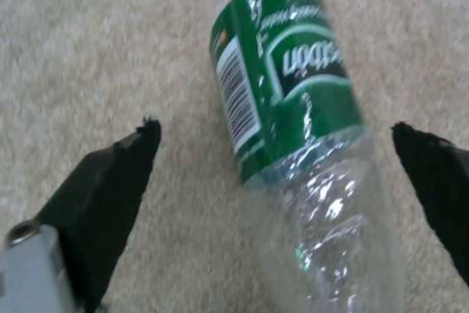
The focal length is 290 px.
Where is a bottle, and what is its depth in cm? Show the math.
Location: (319, 219)
Endpoints: (231, 137), (357, 105)
Apparent span = sqrt((357 - 231)^2 + (137 - 105)^2) = 130 px
Physical span ≈ 5.1 cm
Depth = focal length * physical span / apparent span = 290 * 5.1 / 130 = 11.4 cm
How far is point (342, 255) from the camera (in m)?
0.106
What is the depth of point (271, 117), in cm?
10.6
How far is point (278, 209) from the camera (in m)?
0.111
